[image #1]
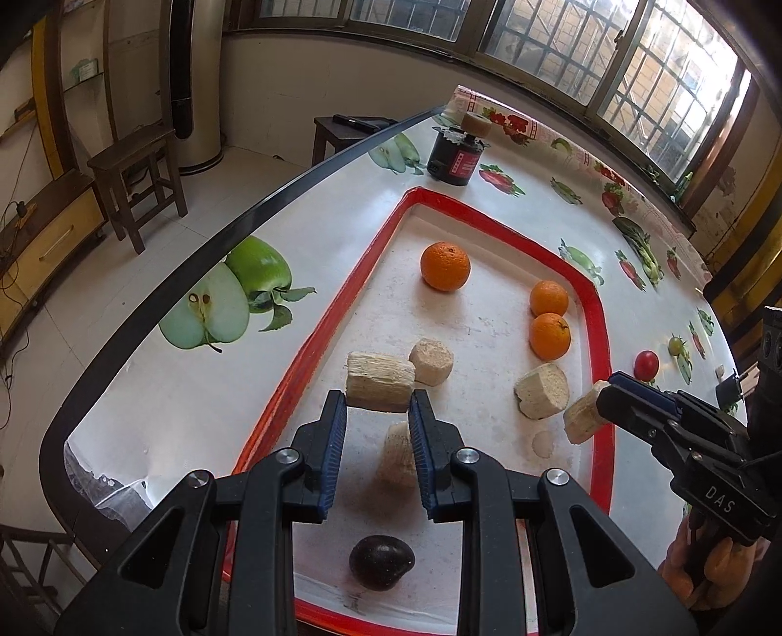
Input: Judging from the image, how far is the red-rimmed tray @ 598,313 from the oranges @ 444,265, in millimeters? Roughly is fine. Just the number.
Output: 165
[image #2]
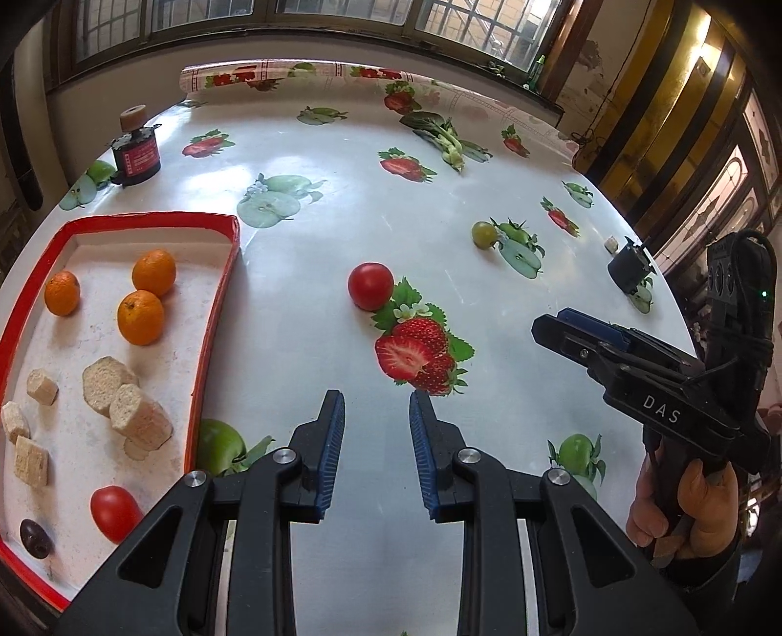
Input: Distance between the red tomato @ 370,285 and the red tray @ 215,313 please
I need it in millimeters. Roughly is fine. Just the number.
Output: 100
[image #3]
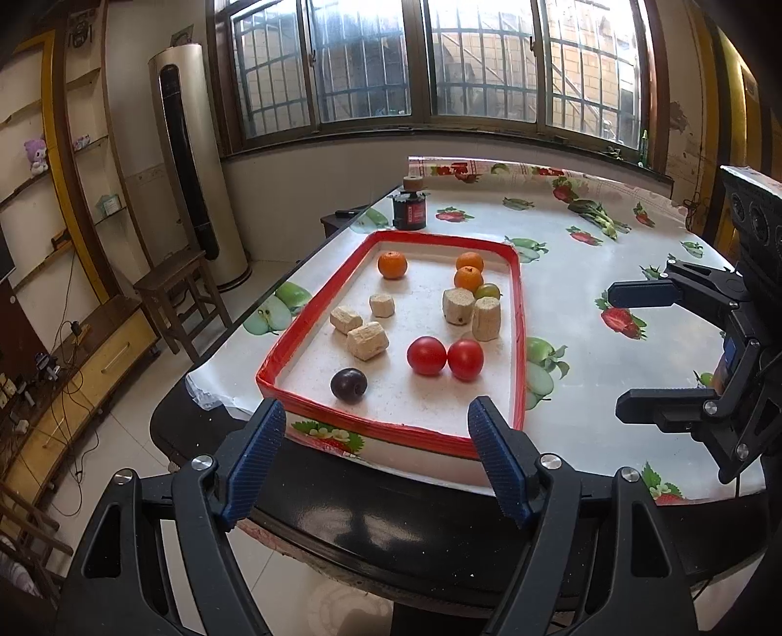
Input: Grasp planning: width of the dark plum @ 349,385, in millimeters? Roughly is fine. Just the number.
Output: 28
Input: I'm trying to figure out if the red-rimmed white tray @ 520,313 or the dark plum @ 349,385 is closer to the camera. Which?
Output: dark plum
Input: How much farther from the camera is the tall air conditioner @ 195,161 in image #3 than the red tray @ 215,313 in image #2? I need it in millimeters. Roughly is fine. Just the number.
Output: 1225
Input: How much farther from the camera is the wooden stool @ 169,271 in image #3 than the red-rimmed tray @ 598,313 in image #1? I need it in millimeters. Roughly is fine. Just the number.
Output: 1013
